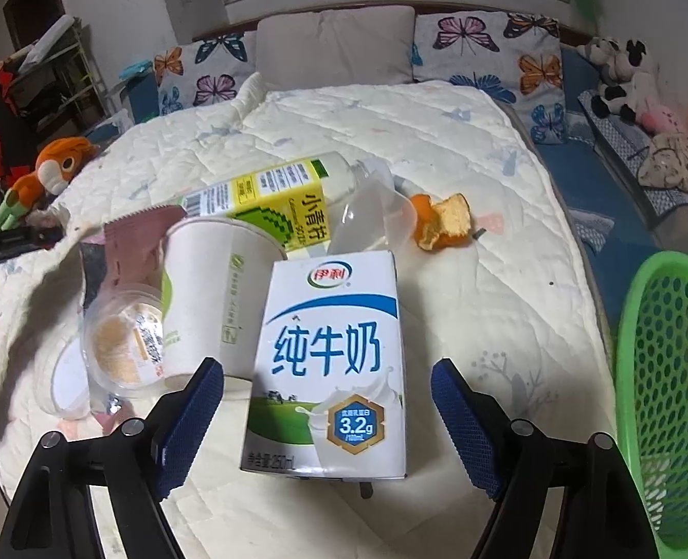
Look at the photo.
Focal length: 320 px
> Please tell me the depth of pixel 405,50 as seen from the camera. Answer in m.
Pixel 405,50 sits about 0.842 metres away.
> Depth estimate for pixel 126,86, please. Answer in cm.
The camera is 116.5 centimetres from pixel 126,86.
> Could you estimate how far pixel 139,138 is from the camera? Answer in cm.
It's 49.1 centimetres away.
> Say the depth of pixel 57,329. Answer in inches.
Pixel 57,329 sits about 8.2 inches away.
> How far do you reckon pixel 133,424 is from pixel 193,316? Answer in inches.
2.8 inches or so.
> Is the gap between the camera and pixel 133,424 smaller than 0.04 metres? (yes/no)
No.
